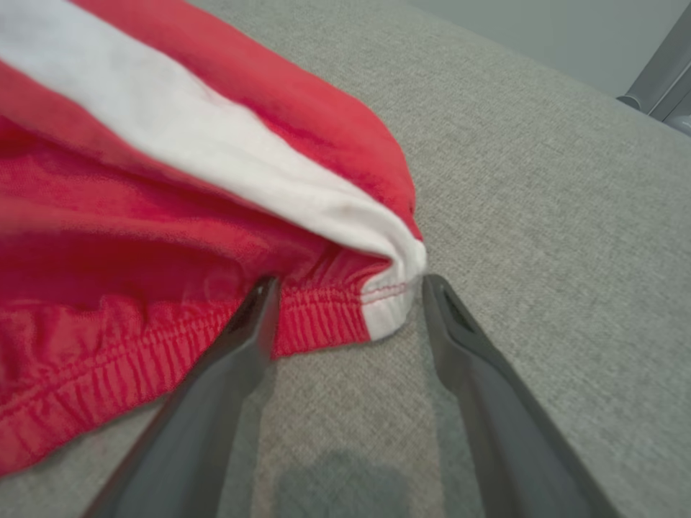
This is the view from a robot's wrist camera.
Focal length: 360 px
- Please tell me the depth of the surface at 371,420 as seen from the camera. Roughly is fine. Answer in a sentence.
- Measured from the camera, the surface at 371,420 is 95 millimeters away.
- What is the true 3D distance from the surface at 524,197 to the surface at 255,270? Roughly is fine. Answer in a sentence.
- From the surface at 524,197 to the surface at 255,270 it is 108 millimeters.
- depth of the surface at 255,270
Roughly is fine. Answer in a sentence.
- As far as I can tell, the surface at 255,270 is 100 millimeters from the camera.
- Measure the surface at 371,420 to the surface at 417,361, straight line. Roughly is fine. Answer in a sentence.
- A string stretched from the surface at 371,420 to the surface at 417,361 would measure 21 millimeters.
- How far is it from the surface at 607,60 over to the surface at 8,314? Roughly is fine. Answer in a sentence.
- Measured point to point, the surface at 607,60 and the surface at 8,314 are 566 millimeters apart.
